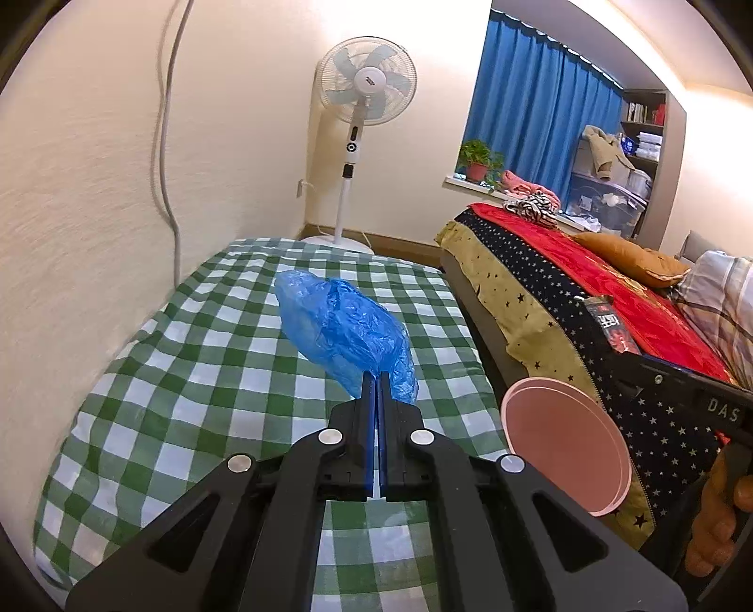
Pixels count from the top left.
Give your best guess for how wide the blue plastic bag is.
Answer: 4.1 centimetres
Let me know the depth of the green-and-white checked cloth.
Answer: 26.9 centimetres
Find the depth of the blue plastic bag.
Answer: 12.5 centimetres
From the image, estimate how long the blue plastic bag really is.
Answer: 9.1 centimetres
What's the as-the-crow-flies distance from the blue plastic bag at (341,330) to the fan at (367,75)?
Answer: 122.4 centimetres
